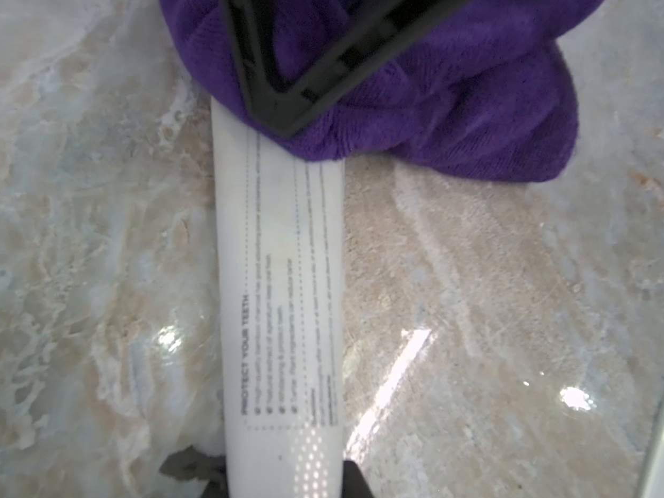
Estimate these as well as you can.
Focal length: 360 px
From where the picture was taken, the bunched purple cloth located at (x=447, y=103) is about 5 inches away.
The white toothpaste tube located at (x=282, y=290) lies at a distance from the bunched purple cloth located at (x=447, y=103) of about 3 inches.
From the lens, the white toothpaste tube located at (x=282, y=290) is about 4 inches away.
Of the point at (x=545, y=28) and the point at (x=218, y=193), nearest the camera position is the point at (x=218, y=193).
